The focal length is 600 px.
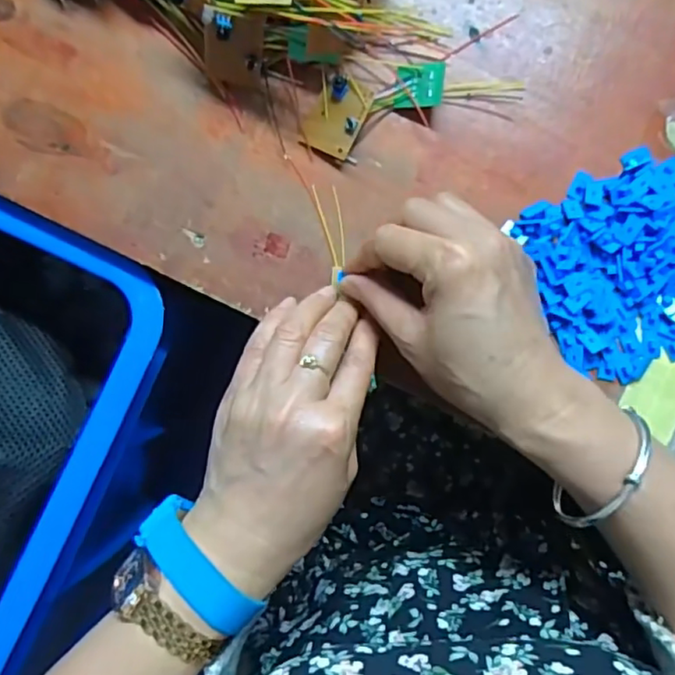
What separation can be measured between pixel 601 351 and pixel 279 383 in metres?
0.186

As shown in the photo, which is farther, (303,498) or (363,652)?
(303,498)

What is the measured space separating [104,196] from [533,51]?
265mm

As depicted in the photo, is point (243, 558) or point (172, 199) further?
point (172, 199)

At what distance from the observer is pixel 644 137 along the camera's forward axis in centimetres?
34.1

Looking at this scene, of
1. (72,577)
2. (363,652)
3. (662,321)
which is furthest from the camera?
(72,577)

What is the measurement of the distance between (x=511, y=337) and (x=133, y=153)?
241 millimetres

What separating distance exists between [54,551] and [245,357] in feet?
0.577

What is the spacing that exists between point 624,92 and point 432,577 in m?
0.306

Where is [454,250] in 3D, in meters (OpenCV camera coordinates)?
(0.051, -0.038, 0.259)

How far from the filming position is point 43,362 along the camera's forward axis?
0.420 metres

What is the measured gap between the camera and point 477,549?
38.3 centimetres

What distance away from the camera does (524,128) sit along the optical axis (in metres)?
0.342

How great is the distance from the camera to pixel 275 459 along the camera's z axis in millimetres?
273

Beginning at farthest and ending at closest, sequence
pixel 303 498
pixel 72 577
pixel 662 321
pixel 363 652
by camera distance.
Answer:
pixel 72 577 > pixel 662 321 > pixel 303 498 > pixel 363 652

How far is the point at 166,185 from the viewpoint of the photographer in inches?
13.68

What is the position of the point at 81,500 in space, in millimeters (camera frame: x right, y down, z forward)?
(-152, 96, 359)

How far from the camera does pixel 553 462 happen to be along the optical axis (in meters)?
0.266

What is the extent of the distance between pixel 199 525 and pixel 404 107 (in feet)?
0.831

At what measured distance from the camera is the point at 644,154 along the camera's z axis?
33.7 cm

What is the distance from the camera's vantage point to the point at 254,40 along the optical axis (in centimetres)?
32.0

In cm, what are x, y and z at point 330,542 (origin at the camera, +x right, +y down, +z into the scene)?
(-0.5, 14.7, 43.0)
